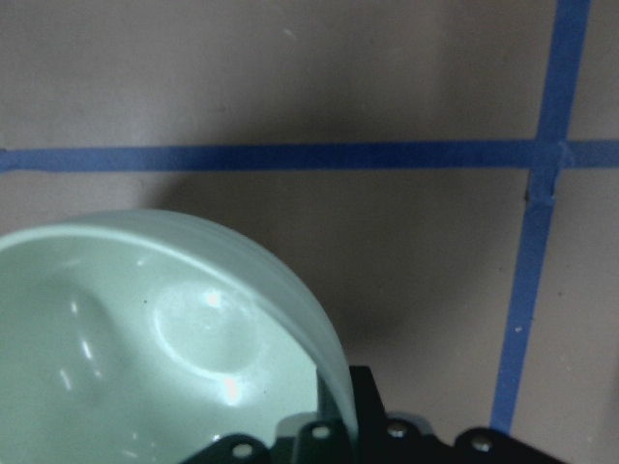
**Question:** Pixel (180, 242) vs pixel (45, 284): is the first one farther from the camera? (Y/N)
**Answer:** N.

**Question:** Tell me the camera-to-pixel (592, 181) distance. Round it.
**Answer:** Approximately 16 centimetres.

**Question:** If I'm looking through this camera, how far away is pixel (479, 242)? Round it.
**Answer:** Approximately 17 centimetres.

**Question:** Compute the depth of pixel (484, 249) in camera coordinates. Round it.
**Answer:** Approximately 17 centimetres.

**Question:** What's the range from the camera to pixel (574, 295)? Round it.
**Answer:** Approximately 18 centimetres.

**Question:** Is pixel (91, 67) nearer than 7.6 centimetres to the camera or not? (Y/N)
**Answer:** N.

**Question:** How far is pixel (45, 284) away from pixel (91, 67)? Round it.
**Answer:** Approximately 8 centimetres.

